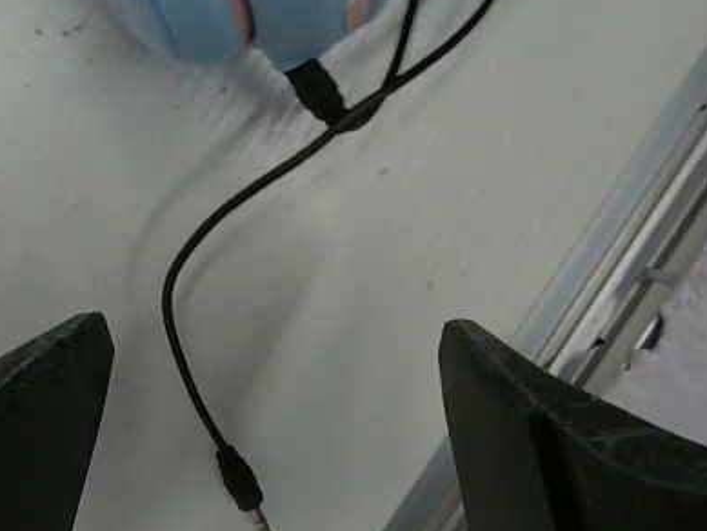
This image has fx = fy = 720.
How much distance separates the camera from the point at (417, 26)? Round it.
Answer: 7 in
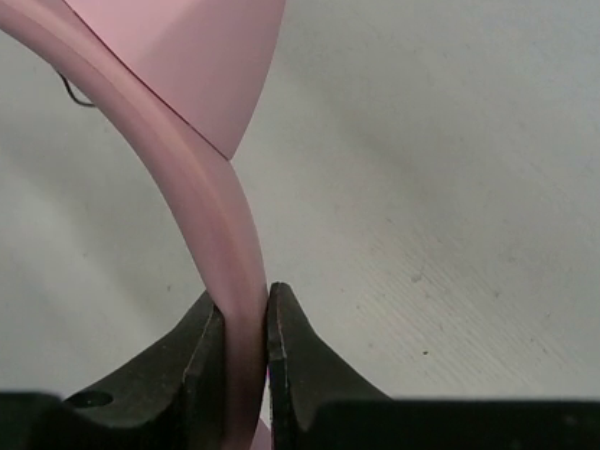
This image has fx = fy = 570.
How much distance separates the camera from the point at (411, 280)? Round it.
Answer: 14 in
